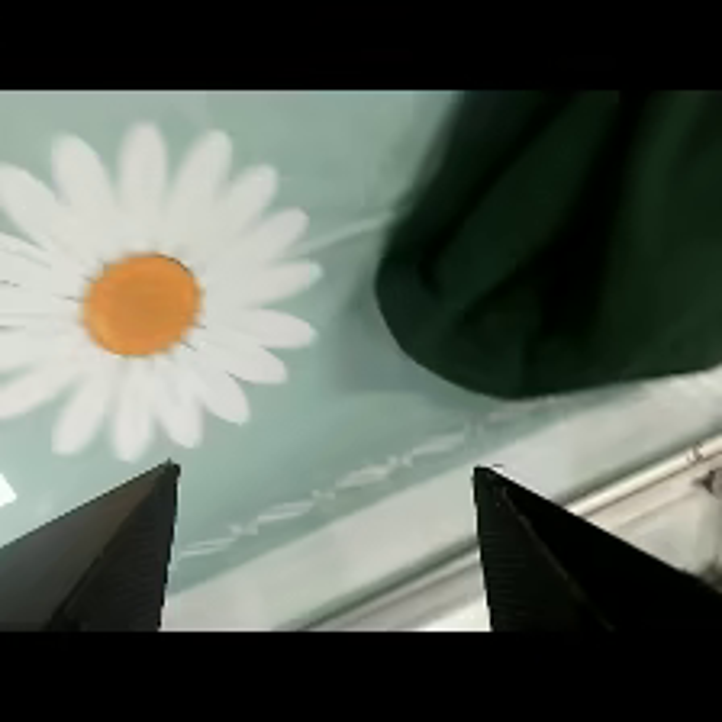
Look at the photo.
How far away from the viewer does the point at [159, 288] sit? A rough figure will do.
26 cm.

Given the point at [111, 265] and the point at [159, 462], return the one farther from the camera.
The point at [159, 462].

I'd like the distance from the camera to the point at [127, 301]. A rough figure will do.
25 cm.

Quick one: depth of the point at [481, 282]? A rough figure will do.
29 cm.

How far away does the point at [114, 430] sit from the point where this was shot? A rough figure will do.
27 cm.

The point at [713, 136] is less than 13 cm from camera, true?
No.

